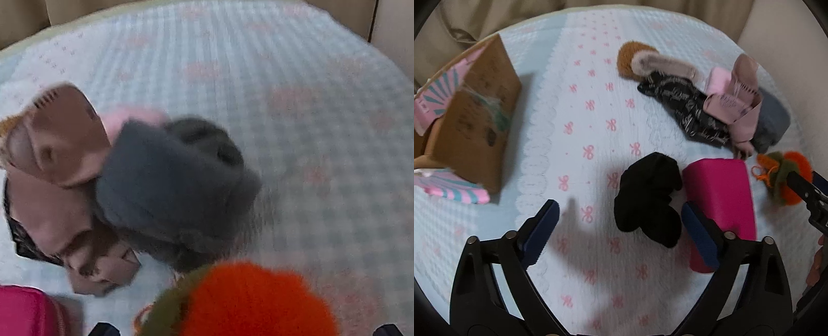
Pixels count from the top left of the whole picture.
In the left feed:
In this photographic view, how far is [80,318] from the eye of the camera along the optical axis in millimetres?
158

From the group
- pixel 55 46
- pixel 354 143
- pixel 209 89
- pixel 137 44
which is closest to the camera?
pixel 354 143

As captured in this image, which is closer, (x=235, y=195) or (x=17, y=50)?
(x=235, y=195)

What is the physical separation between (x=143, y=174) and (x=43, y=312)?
0.092m

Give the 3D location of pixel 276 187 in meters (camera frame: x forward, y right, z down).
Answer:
(0.198, 0.045, 0.012)

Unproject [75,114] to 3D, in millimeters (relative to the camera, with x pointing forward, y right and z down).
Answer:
(163, -74, -33)

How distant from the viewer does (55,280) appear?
0.585 feet

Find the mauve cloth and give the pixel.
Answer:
[60, 158]

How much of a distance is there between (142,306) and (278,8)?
0.467 m

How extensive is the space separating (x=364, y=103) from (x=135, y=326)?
9.95 inches

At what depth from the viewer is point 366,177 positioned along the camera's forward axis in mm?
195

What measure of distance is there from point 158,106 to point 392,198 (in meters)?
0.212

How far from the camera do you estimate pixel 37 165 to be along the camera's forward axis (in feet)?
0.481

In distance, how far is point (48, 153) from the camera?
14.9cm

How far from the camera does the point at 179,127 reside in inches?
6.26

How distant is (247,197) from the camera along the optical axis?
0.481 ft

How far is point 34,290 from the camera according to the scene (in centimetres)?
14.4

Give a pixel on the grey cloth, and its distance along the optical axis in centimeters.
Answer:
(177,188), 13.8 centimeters

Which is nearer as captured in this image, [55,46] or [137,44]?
[137,44]
